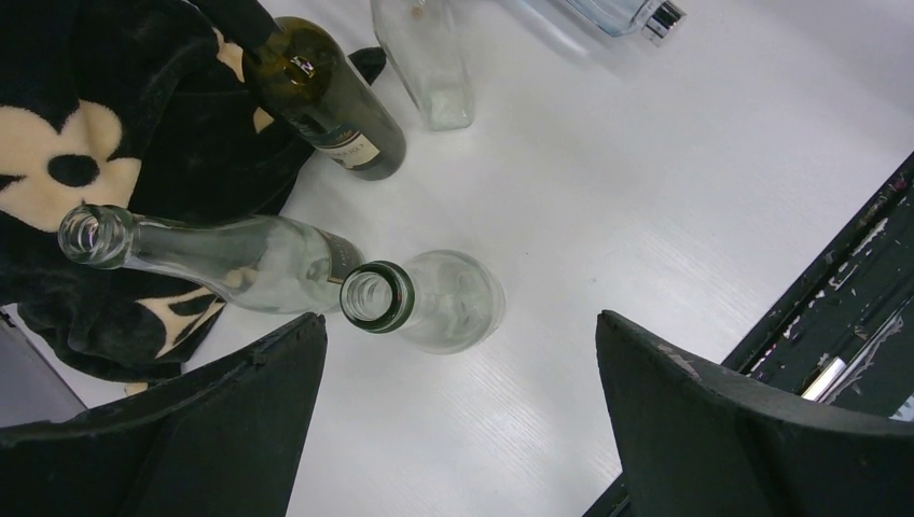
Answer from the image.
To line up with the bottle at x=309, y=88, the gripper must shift left.
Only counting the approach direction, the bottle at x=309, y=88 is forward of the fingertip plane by 22 centimeters.
